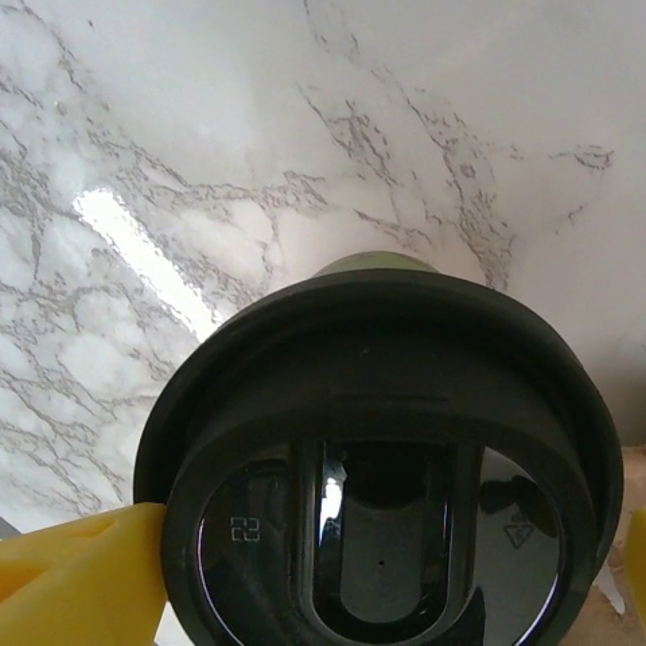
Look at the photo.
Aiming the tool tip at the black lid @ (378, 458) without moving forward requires 0 centimetres left and 2 centimetres up.
